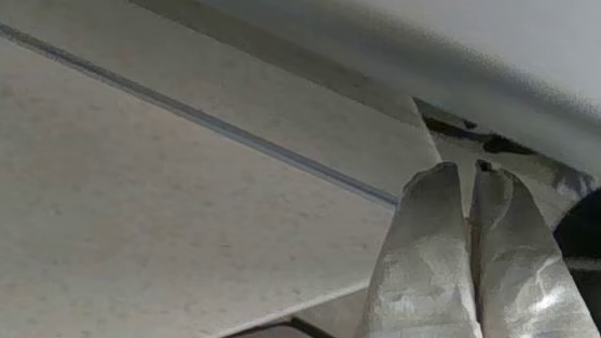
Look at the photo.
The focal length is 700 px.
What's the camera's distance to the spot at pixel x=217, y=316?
36.0 centimeters

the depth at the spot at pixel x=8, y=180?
37.5 centimeters

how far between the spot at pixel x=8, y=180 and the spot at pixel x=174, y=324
11.1 centimeters

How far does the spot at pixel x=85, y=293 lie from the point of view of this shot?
36.6 centimeters

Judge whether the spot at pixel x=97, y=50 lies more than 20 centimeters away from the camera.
yes

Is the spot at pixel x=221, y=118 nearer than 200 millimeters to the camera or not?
no

